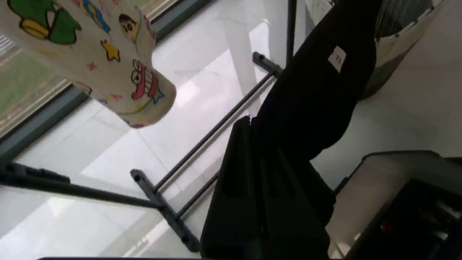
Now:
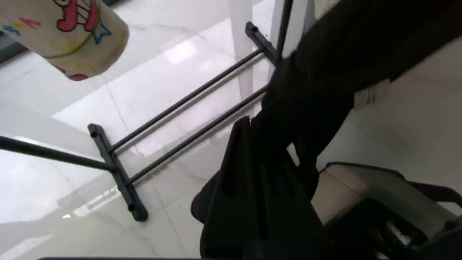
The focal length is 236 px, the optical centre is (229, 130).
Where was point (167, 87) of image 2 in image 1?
[193, 123]
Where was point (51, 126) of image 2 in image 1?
[96, 179]
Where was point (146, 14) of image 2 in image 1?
[162, 65]
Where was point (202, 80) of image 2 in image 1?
[224, 111]
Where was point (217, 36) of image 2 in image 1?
[229, 70]
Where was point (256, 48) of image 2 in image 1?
[266, 72]
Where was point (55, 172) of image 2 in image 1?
[106, 221]
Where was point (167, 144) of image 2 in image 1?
[205, 174]
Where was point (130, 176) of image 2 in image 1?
[177, 211]
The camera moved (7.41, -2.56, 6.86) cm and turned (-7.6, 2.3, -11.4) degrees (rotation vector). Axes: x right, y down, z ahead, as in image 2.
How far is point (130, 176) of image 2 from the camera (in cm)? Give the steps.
In image 1: (177, 211)
Lens distortion: small
Without the rotation = (177, 211) rotated by (7.6, -2.3, 11.4) degrees = (157, 166)
Shift in x = 157 - 130 = 27 px
Pixels from centre = 157 - 229 = -72 px
Depth = (focal length * move right - pixels from centre * move ahead) / shift = (236 * 7.41 - (-72) * 6.86) / 27 = (1748.76 - (-493.92)) / 27 = 2242.68 / 27 = 83.1 cm
